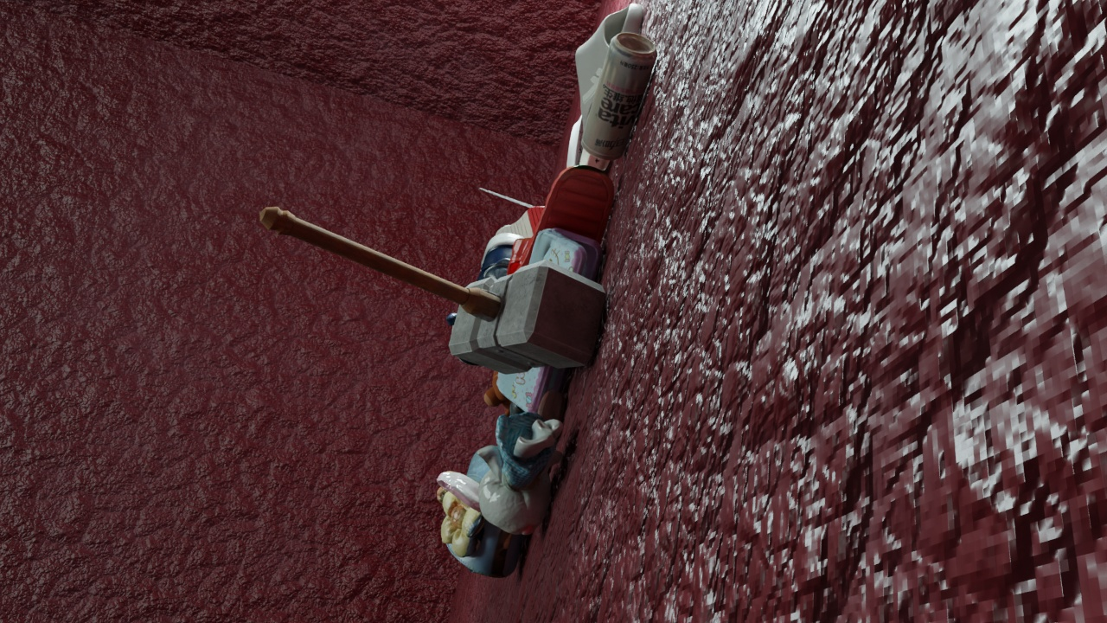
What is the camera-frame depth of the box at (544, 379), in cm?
91.8
